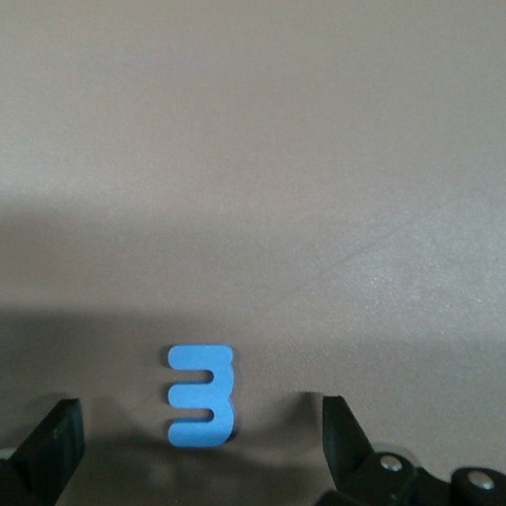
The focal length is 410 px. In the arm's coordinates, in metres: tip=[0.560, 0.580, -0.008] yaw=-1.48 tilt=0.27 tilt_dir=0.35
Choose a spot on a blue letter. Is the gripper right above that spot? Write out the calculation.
Blue letter: at (189, 432)
Where the gripper would land: (203, 403)
Error right in the image ≈ -0.004 m
Error up in the image ≈ -0.009 m
Image right, in the arm's axes = (cos(yaw), sin(yaw)) = (cos(-1.48), sin(-1.48)) = (0.091, -0.996)
Image up, in the arm's axes = (-sin(yaw), cos(yaw)) = (0.996, 0.091)
Move = error right × image right + error up × image up = -0.004 × (0.091, -0.996) + (-0.009) × (0.996, 0.091) = (-0.009, 0.003) m
New position = tip + move = (0.560, 0.580) + (-0.009, 0.003) = (0.551, 0.583) m
Length of the move = √((-0.009)² + 0.003²) = 0.009 m
Lined up (within 0.02 m)? 0.009 < 0.02, so yes
